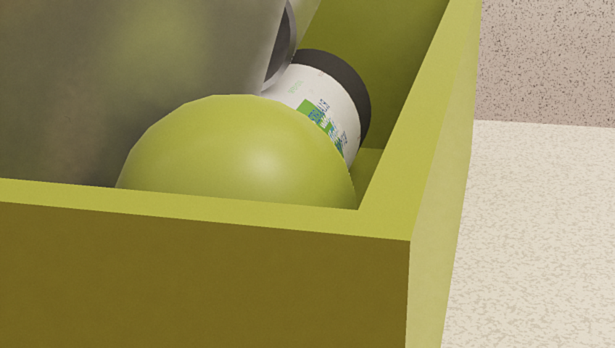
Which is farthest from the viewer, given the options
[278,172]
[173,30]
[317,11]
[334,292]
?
[317,11]

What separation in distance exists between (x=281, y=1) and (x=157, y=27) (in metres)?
0.063

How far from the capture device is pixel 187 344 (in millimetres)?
200

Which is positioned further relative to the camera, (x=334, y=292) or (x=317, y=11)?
(x=317, y=11)

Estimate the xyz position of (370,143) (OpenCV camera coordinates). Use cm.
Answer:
(4.2, -2.1, 58.5)

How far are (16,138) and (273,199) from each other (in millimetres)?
90

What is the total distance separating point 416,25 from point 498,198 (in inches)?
4.80

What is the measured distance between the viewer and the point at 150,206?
19.5cm

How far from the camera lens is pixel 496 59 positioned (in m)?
0.849

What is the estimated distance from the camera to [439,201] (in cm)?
26.7

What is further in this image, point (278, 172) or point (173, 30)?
point (173, 30)

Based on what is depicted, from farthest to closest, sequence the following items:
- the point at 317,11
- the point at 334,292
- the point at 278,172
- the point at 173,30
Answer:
the point at 317,11 → the point at 173,30 → the point at 278,172 → the point at 334,292

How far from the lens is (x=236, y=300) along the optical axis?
7.60 inches

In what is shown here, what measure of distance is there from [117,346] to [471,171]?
0.382m

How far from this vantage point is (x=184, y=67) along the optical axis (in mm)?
283

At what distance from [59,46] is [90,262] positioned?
88 mm

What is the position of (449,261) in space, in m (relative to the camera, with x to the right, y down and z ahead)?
(0.061, 0.037, 0.376)

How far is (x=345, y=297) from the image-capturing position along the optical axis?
0.612 feet

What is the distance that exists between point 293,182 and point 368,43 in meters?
0.327

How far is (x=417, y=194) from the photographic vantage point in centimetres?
20.2

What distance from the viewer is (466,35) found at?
0.364 meters

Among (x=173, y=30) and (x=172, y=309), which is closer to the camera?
(x=172, y=309)

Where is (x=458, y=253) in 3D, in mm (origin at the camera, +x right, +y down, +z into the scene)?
(77, 40, 445)
